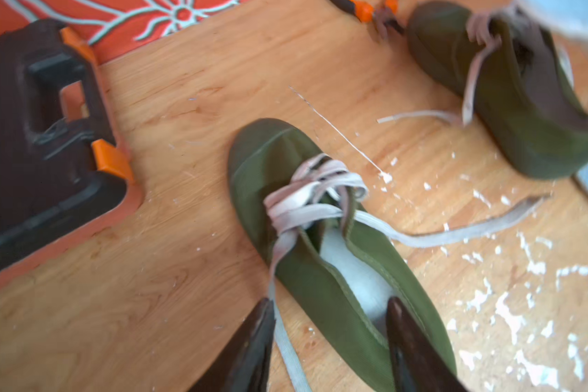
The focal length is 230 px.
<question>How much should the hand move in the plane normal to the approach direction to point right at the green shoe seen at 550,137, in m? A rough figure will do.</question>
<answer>Move the gripper 0.20 metres to the right and 0.02 metres up.</answer>
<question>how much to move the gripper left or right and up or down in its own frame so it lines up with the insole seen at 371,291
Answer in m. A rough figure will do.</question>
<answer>In the tool frame, pointing the fingers straight at the insole seen at 371,291 calls for a shift of 0.03 metres to the right and 0.06 metres down.</answer>
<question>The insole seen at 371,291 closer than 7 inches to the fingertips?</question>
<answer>yes</answer>
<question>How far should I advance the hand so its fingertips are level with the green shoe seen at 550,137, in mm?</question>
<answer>Around 139 millimetres to go.</answer>
